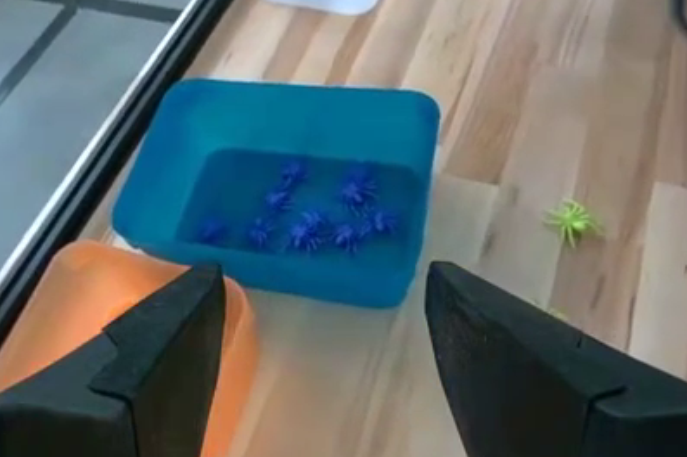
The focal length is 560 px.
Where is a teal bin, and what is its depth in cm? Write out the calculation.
Pixel: (279, 186)
Opposite edges: (137, 159), (428, 205)
Span in the image = √((428 - 137)² + (205 - 159)²) = 295 px
Real span ≈ 19.2 cm
Depth = focal length × real span / span in the image = 560 × 19.2 / 295 = 36.4 cm
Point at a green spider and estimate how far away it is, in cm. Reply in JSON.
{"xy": [575, 222], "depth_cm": 34.8}
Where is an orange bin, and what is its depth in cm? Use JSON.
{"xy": [101, 277], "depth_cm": 34.8}
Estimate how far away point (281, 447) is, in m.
0.314
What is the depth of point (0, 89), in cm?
191.3
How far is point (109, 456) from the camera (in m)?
0.050
